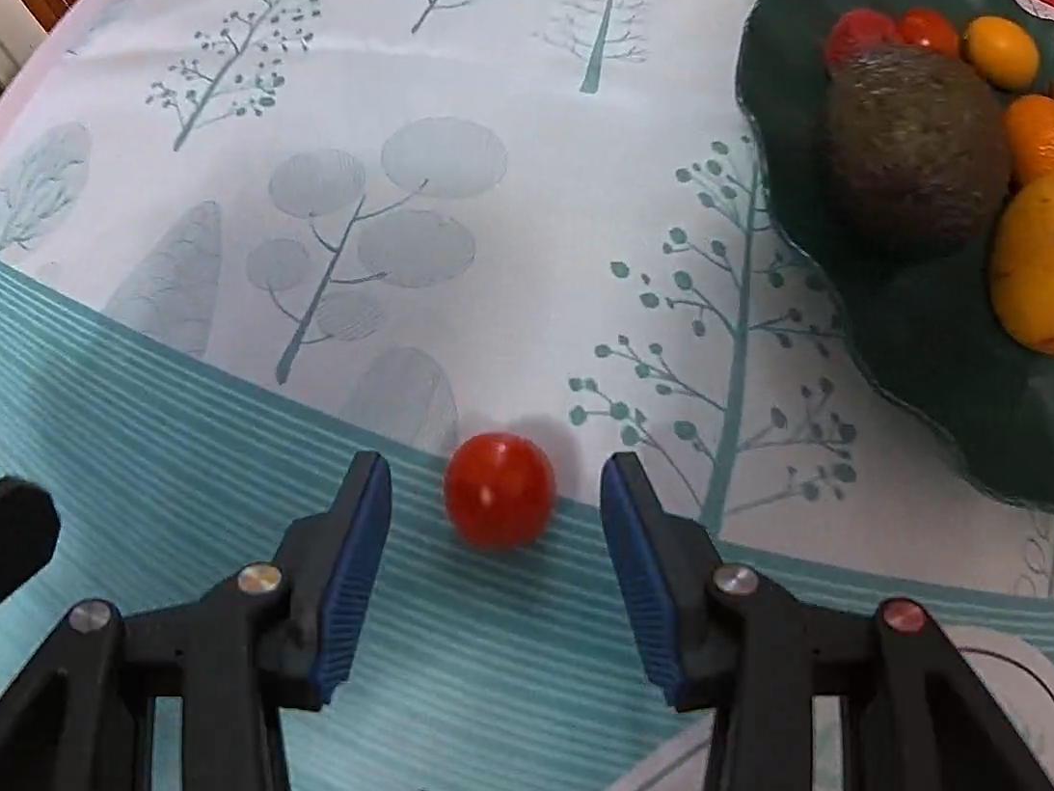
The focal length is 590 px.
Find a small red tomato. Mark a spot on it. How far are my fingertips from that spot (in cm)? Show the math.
Where the fingertips would meet: at (500, 475), depth: about 12.9 cm
Small red tomato: at (498, 488), depth: about 12.5 cm
Forward = object depth - fingertip depth = 12.5 - 12.9 = -0.4 cm
Right of the fingertips: about 0.0 cm
Down from the fingertips: about 0.2 cm
Straight-line distance = sqrt(forward^2 + right^2 + down^2) = sqrt((-0.4)^2 + 0.0^2 + 0.2^2) = 0.4 cm
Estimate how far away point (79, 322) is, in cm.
18.9
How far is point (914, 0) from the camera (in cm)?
18.4
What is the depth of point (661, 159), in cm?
18.1
